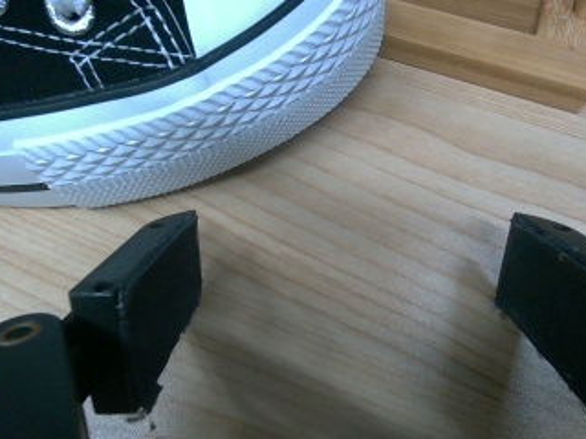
| distance camera to the spot at pixel (438, 37) | 132 mm. |
| the spot at pixel (54, 52) distance from viewpoint | 89 mm. |
| the rubber toe cap at pixel (196, 101) camera depth | 90 mm. |
